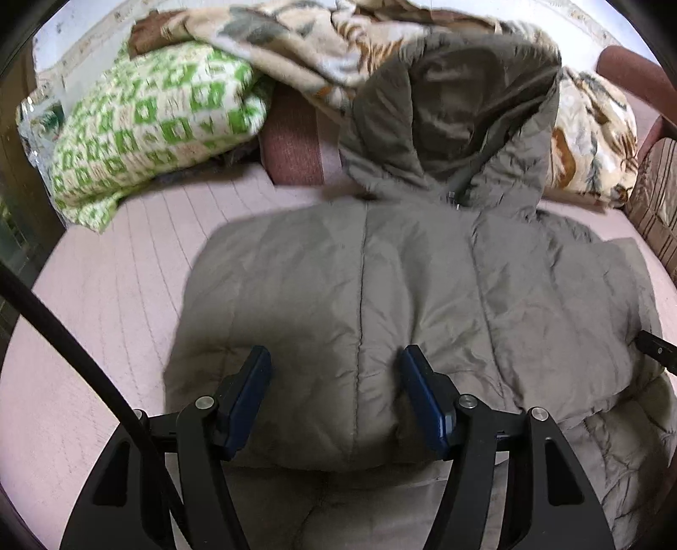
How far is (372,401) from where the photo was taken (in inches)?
4.45

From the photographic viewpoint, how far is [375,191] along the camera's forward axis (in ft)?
0.815

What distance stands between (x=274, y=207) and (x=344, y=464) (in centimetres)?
31.1

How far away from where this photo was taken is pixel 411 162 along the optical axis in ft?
0.792

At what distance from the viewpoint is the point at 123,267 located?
254 millimetres

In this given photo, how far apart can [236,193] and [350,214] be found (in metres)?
0.236

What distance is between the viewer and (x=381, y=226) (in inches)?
6.97

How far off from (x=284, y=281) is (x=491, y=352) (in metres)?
0.126

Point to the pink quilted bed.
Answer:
[105, 305]

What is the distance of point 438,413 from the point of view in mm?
70

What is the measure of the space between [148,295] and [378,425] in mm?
259

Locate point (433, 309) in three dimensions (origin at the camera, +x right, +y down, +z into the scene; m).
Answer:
(0.053, 0.015, 0.138)

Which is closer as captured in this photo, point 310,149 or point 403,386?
point 403,386

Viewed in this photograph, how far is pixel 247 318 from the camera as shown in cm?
13.9

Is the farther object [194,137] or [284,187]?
[284,187]

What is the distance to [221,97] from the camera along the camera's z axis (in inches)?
8.34

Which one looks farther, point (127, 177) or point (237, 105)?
point (127, 177)

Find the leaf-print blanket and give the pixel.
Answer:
(338, 47)

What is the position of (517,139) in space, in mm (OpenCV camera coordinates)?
(212, -171, 219)

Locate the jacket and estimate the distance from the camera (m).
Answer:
(381, 305), 0.140 m
